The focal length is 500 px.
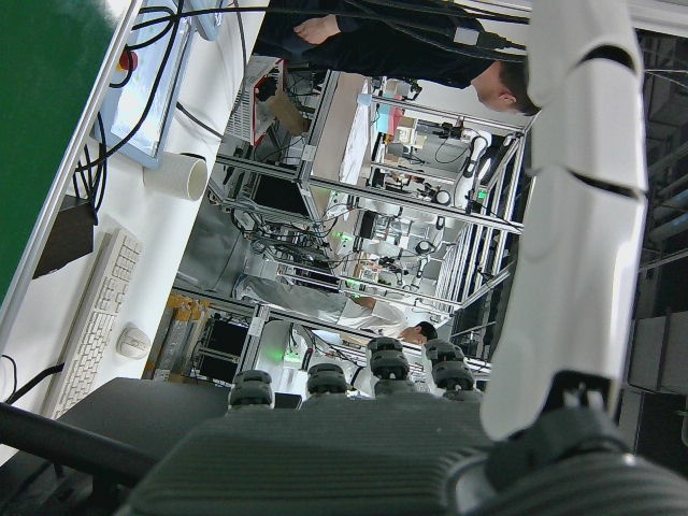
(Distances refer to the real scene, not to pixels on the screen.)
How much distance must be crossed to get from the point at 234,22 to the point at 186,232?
1.626 feet

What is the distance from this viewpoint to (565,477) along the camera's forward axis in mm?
120

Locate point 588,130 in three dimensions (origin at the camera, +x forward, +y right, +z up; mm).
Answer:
(154, 75, 41)

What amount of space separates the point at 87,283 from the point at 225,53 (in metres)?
0.633

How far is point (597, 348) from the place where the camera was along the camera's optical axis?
139 millimetres

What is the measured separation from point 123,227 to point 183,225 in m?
0.241

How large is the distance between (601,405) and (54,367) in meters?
0.867

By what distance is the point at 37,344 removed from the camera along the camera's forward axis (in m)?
0.760

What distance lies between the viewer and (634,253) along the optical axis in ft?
0.483

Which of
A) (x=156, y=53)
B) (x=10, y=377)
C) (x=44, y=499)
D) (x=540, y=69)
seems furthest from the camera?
(x=156, y=53)

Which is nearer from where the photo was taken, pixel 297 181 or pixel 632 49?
pixel 632 49

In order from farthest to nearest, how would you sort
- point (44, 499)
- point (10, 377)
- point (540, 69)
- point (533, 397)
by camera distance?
point (10, 377) → point (44, 499) → point (540, 69) → point (533, 397)

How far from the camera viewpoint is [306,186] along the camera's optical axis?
7.817 ft

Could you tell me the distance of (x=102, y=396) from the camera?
0.739 meters

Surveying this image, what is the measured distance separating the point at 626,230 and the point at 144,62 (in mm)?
814

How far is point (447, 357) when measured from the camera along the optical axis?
26.4 cm

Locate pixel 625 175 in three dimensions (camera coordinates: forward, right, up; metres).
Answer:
(0.148, 0.083, 0.026)

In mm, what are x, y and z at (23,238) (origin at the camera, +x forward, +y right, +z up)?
(307, -199, 15)

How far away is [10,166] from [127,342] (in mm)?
796

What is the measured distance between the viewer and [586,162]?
15.0cm

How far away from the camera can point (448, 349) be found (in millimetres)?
265

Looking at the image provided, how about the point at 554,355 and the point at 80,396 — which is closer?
the point at 554,355

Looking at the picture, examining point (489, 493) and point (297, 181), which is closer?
point (489, 493)
